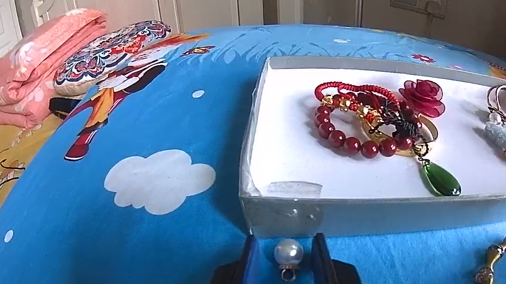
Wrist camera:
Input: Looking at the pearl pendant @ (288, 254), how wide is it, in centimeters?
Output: Approx. 1.3cm.
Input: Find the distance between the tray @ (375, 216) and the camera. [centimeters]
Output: Approx. 12.1cm.
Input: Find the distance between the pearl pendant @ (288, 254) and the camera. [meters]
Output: Approx. 0.120m.
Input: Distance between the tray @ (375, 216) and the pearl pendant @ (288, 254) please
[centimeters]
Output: Approx. 4.4cm.
